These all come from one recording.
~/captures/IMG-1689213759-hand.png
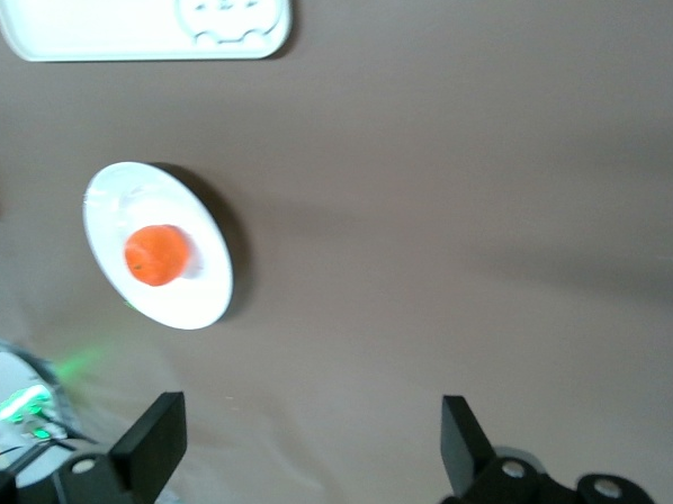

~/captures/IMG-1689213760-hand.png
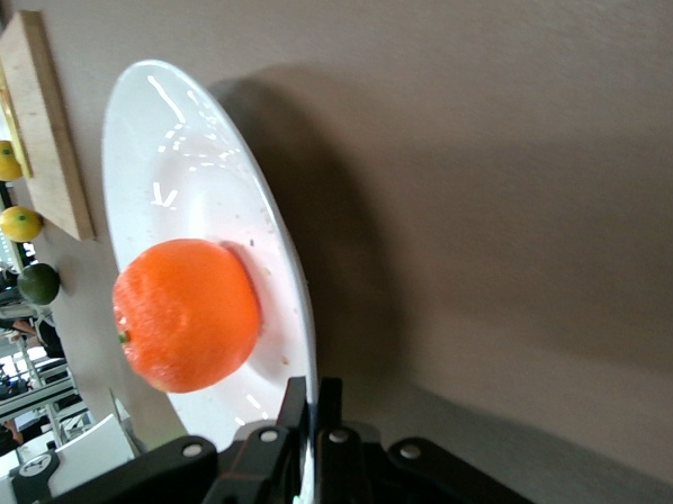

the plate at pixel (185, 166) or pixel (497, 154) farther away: plate at pixel (185, 166)
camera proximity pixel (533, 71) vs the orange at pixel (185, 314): pixel (533, 71)
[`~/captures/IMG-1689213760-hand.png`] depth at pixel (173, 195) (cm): 23.9
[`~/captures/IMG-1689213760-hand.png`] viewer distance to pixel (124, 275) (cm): 19.6
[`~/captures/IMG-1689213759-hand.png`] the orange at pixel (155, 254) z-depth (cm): 50.7
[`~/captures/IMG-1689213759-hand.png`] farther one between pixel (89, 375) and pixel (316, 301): pixel (89, 375)
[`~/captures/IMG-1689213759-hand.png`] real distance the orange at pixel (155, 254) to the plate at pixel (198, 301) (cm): 8.7
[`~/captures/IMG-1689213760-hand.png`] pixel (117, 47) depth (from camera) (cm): 29.1
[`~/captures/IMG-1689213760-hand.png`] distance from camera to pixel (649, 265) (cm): 8.9
